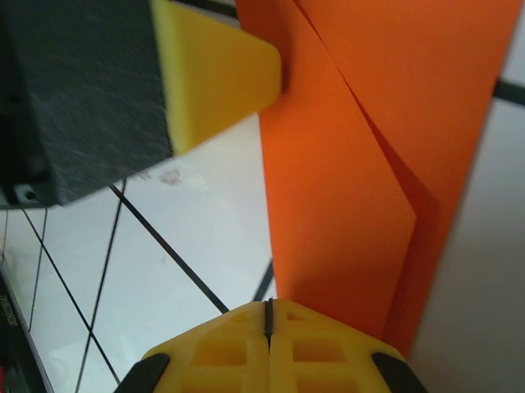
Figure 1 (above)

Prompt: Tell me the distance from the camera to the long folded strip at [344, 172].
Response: 8.8 cm

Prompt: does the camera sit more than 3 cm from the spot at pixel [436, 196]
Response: Yes

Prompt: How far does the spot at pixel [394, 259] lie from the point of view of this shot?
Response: 8.1 cm

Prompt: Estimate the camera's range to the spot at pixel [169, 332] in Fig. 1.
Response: 15.0 cm

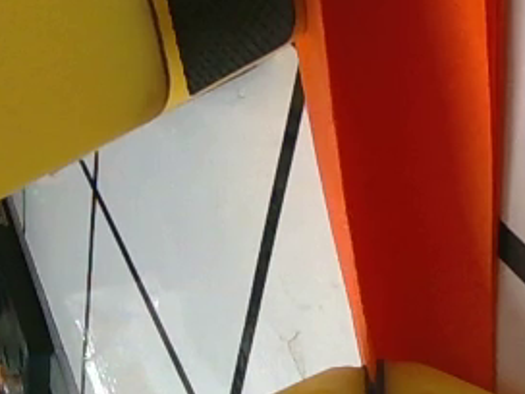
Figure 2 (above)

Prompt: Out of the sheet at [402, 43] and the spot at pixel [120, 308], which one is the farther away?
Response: The spot at pixel [120, 308]

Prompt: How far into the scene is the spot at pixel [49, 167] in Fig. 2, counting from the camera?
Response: 7.4 cm

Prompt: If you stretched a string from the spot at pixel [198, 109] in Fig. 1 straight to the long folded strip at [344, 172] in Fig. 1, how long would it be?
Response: 4.1 cm

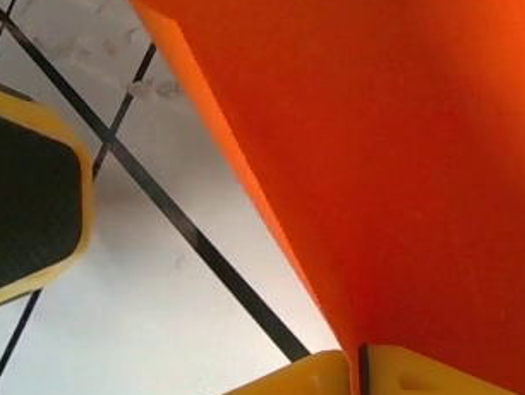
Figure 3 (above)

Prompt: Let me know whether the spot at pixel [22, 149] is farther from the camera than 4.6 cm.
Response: Yes

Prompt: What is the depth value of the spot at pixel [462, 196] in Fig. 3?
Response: 9.8 cm

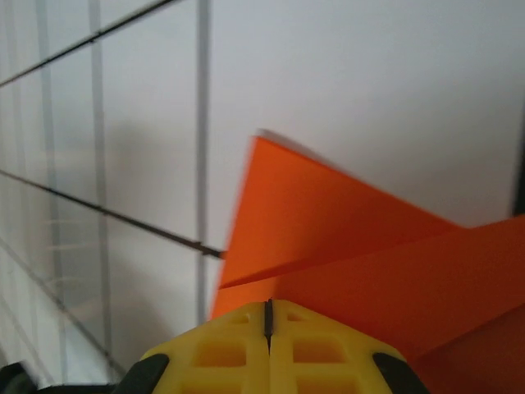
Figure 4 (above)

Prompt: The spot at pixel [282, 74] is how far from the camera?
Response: 9.7 cm

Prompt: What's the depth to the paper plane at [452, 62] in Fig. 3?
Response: 10.2 cm

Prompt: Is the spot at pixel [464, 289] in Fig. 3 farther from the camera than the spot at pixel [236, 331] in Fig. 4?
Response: Yes

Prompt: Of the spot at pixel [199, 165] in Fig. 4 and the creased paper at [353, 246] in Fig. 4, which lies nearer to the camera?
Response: The creased paper at [353, 246] in Fig. 4

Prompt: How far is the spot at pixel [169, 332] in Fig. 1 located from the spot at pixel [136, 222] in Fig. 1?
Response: 5.6 cm

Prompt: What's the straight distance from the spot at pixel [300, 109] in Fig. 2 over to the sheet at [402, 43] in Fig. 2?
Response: 3.5 cm

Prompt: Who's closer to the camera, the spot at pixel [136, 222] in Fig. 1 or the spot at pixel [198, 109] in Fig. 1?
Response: The spot at pixel [198, 109] in Fig. 1

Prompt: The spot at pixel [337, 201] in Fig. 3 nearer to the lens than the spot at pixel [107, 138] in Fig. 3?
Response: Yes

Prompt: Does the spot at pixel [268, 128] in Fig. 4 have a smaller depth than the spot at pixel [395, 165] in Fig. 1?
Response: No

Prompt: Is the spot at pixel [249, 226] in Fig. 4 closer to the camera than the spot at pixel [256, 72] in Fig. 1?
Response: No

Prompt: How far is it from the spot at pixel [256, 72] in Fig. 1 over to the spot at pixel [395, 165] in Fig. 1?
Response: 4.4 cm

